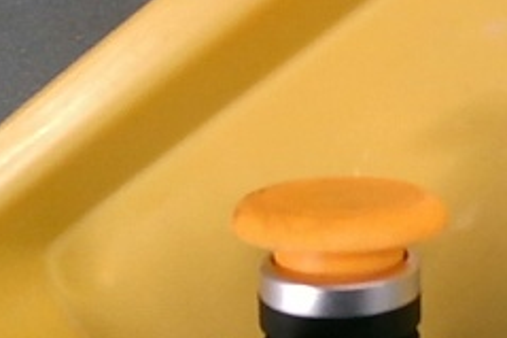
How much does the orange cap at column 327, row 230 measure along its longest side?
3.6 centimetres

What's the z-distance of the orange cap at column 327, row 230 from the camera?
13.5 centimetres

